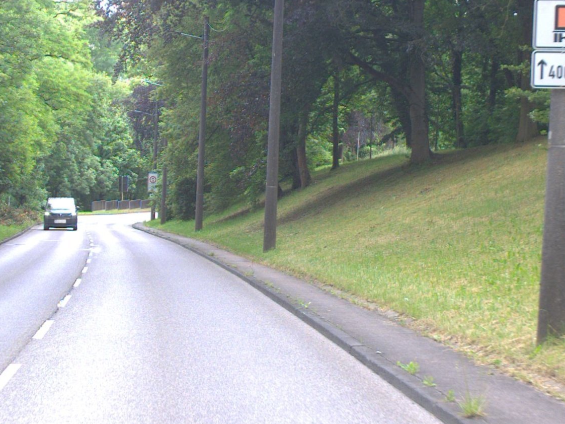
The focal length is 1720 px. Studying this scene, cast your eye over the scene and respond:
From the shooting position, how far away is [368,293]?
88.7 ft

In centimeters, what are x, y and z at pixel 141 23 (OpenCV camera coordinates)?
(-506, -669, 6164)

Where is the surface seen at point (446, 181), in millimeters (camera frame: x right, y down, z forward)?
(5060, -938, 53473)

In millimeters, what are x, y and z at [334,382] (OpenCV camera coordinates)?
(443, 1444, 14699)

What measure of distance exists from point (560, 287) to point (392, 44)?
42454 millimetres

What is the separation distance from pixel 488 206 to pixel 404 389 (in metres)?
25.3

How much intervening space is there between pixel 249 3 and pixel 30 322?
45240 mm

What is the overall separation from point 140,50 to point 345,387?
155ft

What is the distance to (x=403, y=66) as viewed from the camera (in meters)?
62.8

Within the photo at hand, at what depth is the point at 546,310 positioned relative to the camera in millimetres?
18405

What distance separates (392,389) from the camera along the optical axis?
562 inches

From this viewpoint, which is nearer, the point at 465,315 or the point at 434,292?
the point at 465,315

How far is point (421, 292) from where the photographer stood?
23.7 meters

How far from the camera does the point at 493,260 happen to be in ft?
88.3

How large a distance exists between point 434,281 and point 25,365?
10.1m

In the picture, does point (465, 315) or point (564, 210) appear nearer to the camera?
point (465, 315)

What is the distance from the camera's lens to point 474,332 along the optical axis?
18.3 metres

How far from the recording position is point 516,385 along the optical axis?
1408 cm

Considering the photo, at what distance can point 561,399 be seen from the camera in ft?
42.1

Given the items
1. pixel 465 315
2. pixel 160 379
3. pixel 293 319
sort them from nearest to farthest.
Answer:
pixel 160 379 < pixel 465 315 < pixel 293 319

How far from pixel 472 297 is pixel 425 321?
0.68 metres

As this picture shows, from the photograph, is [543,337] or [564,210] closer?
[543,337]

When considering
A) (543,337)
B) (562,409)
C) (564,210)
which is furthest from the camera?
(564,210)
